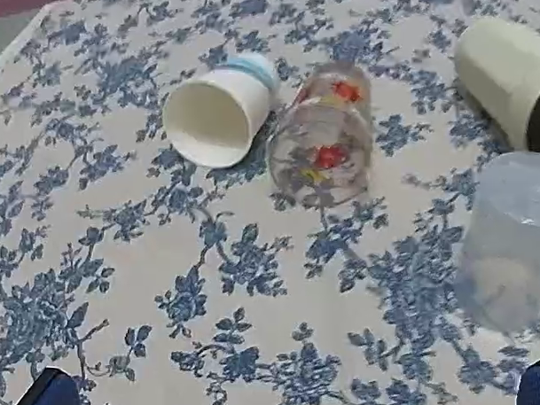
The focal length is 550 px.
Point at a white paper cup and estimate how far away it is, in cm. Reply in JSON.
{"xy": [215, 115], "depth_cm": 38.4}
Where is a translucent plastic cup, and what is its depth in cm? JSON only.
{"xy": [530, 203], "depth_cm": 24.0}
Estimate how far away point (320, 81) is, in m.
0.374
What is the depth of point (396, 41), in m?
0.545
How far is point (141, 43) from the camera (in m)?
0.584
